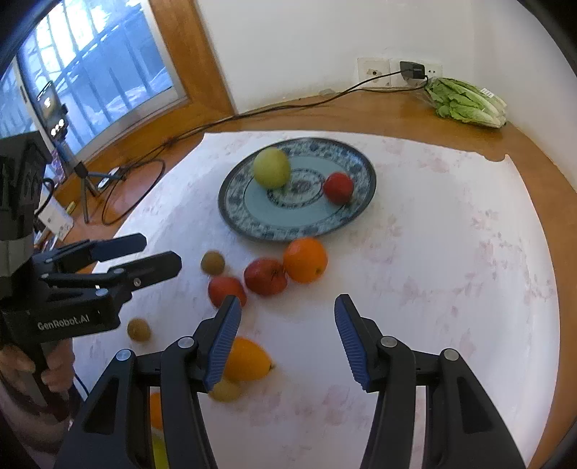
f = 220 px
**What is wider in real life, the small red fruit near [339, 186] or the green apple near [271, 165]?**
green apple

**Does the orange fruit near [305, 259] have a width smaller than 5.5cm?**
yes

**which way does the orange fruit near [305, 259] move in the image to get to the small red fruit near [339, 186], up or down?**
up

